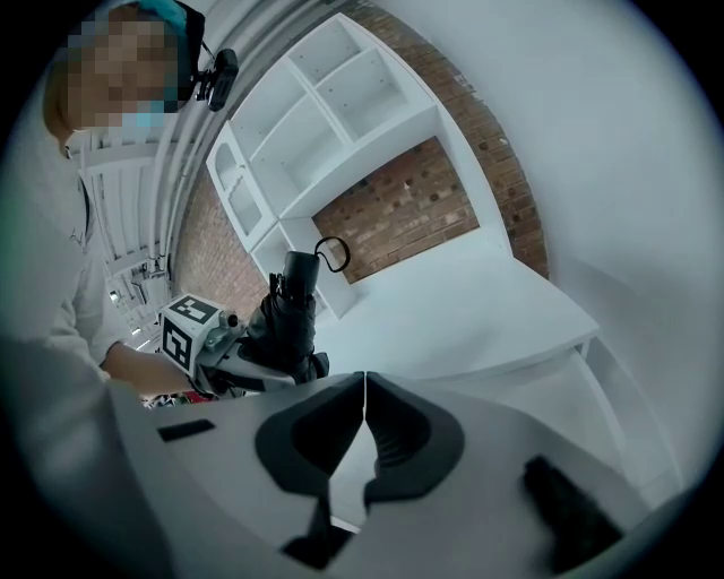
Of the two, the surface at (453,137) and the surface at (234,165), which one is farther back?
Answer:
Probably the surface at (234,165).
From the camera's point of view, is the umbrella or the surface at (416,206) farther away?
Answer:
The surface at (416,206) is the more distant one.
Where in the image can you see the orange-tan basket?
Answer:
I don't see any orange-tan basket in this image.
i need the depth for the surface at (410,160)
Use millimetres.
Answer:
Roughly 682 millimeters.
